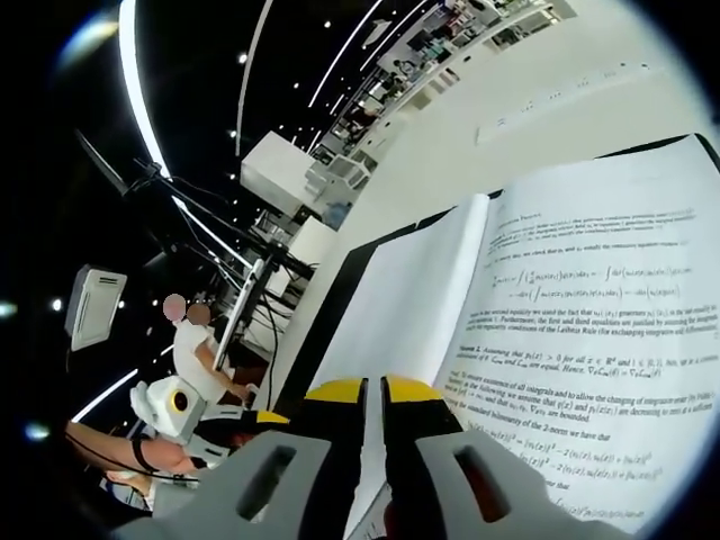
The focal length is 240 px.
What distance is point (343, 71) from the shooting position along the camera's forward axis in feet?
12.29

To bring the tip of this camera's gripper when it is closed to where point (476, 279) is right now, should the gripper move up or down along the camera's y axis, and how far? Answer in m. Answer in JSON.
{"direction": "up", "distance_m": 0.059}

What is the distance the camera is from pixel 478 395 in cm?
8.7

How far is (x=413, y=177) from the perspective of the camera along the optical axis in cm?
36.7

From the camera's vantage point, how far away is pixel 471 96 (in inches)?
14.31

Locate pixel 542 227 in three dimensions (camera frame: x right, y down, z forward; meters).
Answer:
(0.092, -0.025, 0.100)

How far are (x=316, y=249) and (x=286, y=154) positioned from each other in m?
3.27

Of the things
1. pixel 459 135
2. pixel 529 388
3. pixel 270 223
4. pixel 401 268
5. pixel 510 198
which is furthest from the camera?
pixel 270 223

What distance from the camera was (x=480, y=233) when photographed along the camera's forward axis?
14.6 centimetres

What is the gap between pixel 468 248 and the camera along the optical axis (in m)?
0.15

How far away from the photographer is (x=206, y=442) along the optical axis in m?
0.17

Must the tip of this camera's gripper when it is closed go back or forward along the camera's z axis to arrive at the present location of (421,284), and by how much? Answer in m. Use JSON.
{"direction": "forward", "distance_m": 0.056}

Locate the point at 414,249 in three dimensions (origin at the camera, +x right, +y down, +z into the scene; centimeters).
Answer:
(4.4, -2.5, 22.7)

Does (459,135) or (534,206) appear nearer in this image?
(534,206)

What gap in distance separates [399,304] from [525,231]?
11.5 centimetres

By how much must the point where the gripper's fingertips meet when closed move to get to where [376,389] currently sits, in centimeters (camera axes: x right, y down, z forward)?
(0.1, 1.9, 2.9)

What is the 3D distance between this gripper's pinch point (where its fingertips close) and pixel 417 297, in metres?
0.07

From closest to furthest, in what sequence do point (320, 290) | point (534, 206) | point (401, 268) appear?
point (534, 206) < point (401, 268) < point (320, 290)

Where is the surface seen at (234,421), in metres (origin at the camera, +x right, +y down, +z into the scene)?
(-0.164, 0.177, 0.214)

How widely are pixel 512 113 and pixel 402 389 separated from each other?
0.32m

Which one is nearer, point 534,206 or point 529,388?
point 529,388

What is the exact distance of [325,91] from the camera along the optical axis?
4081 millimetres

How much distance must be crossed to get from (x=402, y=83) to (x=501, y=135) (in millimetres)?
5040

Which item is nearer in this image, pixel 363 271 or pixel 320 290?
pixel 363 271

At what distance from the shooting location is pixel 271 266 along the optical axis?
0.57m

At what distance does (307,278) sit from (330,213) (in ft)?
11.27

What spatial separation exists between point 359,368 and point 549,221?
177 millimetres
